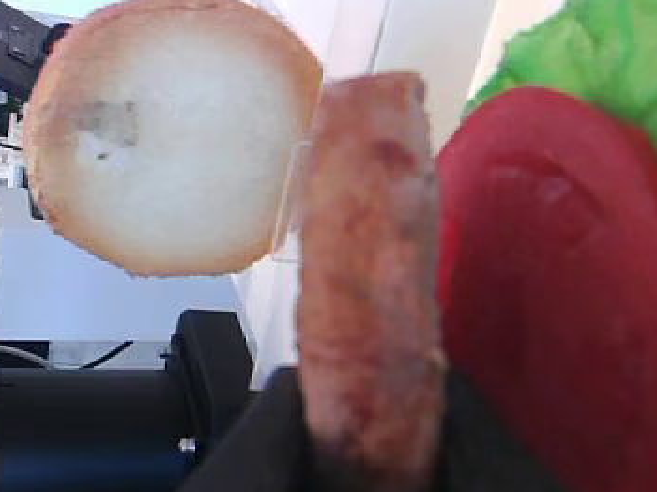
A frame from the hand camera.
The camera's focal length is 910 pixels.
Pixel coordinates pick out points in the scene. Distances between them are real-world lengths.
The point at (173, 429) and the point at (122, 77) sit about 22.2 cm from each other.
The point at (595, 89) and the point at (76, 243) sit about 19.3 cm from each other.
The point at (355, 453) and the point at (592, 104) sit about 8.0 cm from each other.
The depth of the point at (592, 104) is 14.8 cm.
